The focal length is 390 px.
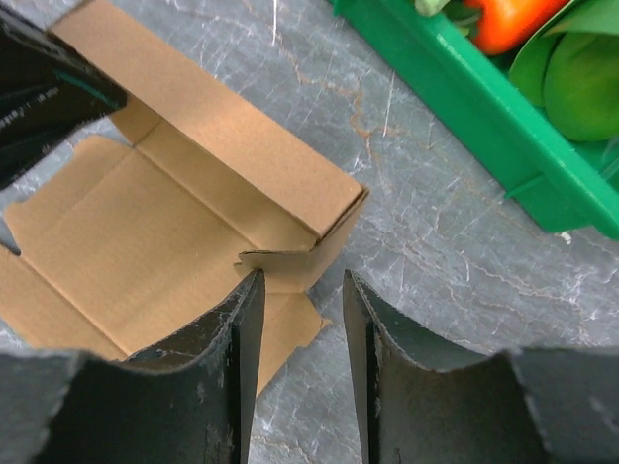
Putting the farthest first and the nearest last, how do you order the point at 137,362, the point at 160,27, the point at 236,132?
the point at 160,27, the point at 236,132, the point at 137,362

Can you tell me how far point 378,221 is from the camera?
0.721ft

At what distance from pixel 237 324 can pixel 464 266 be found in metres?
0.162

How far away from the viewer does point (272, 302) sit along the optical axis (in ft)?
0.666

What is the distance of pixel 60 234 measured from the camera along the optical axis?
203 mm

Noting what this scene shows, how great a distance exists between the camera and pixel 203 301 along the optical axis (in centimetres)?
20.0

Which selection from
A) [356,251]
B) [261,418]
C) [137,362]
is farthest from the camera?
[356,251]

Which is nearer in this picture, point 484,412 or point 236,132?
point 484,412

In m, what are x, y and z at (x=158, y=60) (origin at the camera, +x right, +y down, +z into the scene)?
(-0.054, -0.062, 0.138)

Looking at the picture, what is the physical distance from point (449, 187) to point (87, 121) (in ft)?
0.619

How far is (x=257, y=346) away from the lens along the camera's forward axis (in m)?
0.130

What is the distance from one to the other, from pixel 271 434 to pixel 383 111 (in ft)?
0.626

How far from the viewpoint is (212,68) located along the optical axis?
0.233 metres

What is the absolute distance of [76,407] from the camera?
35mm

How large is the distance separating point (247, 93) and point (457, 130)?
126mm

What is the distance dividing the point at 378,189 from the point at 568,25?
12.0cm

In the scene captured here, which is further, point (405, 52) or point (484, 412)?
point (405, 52)

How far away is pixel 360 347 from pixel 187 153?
15.9 cm

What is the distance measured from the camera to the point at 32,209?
20.5 cm

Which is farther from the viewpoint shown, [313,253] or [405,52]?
[405,52]

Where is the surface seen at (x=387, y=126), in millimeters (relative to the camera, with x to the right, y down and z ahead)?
(47, -64, 233)

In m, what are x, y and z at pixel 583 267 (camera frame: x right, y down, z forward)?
(0.159, 0.021, 0.223)

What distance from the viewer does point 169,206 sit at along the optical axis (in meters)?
0.210
